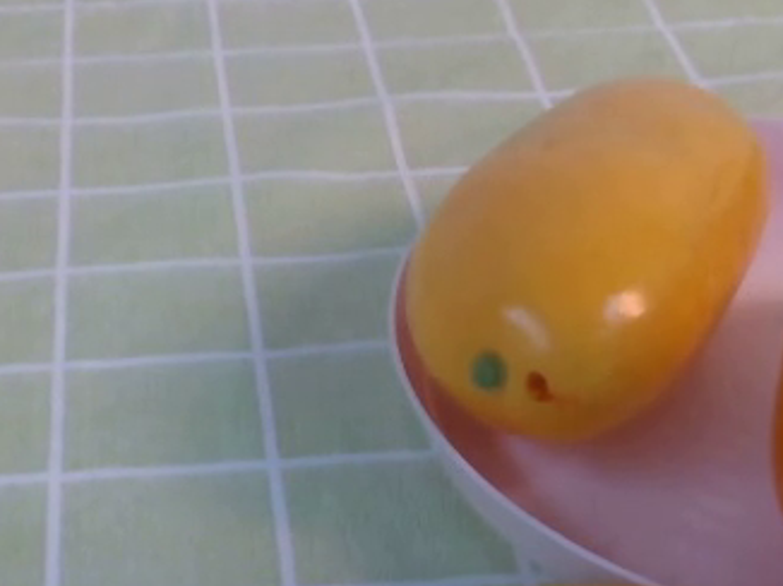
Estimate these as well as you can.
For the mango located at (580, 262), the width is 6 centimetres.
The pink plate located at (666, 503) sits 30 centimetres from the camera.
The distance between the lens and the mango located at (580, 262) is 27 centimetres.
